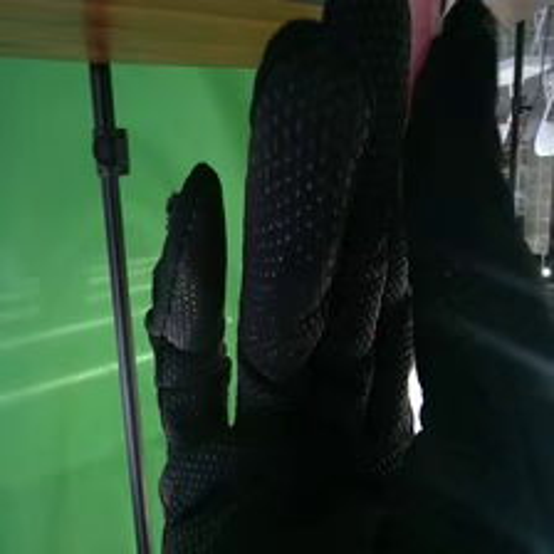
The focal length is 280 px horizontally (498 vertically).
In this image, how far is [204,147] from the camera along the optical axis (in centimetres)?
114.4

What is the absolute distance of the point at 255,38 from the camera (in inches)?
11.62

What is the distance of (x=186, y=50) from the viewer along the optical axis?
1.028 feet

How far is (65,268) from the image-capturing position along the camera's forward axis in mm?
1038

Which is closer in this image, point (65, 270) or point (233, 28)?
point (233, 28)

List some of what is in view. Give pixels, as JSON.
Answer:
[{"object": "pink strip", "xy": [424, 30]}]

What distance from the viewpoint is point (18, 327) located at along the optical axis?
995 mm

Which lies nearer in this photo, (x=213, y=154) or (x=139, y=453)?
(x=139, y=453)

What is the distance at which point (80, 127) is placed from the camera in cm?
101.1

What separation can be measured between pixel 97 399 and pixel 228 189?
2.361ft

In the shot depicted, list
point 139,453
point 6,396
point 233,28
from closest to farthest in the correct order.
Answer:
point 233,28
point 139,453
point 6,396

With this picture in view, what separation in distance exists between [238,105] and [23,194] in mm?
793

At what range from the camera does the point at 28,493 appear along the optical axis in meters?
1.054

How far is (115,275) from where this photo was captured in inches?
13.46

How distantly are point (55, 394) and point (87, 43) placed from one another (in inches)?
43.29

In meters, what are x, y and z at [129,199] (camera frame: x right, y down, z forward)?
(-0.574, -0.164, 1.063)

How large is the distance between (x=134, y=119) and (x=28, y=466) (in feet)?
2.748

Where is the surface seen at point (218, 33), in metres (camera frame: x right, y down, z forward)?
(-0.062, -0.138, 0.281)
